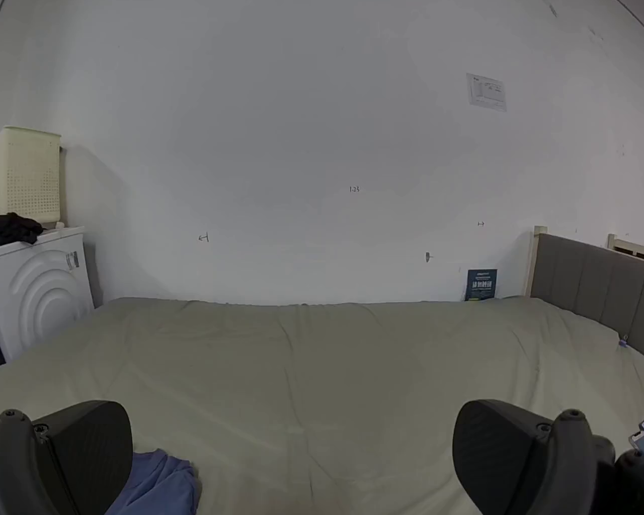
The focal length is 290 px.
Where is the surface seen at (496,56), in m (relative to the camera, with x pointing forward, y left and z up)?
(1.051, -0.911, 1.015)

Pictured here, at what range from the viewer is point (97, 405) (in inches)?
2.29

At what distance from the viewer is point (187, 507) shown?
0.852ft

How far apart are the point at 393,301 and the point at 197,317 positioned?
32.68 inches

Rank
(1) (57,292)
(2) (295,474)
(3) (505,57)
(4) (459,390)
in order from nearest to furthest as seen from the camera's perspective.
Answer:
1. (2) (295,474)
2. (4) (459,390)
3. (1) (57,292)
4. (3) (505,57)

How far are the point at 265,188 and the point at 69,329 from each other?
3.092 ft

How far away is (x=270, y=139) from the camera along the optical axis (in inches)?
43.31

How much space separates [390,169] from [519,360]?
33.88 inches

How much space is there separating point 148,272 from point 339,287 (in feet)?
2.919

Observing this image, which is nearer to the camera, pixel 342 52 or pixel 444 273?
pixel 342 52

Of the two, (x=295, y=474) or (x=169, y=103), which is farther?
(x=169, y=103)

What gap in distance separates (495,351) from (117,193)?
162.5cm

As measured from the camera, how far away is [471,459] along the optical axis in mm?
66

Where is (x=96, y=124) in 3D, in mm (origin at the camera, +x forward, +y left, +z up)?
(1018, 1091, 674)

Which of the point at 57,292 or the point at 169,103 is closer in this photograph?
the point at 57,292

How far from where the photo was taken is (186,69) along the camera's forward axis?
1007mm

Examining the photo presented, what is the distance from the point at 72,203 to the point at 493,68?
7.388 ft

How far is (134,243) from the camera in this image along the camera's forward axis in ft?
3.772

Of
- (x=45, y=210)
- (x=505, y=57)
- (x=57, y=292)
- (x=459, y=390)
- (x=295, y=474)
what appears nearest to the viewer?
(x=295, y=474)

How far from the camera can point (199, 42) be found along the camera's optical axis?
984 millimetres

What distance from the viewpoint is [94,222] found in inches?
43.86

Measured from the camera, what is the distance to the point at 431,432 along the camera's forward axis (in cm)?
45.8

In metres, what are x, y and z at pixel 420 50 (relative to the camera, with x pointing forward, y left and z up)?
(1.044, -0.473, 0.938)
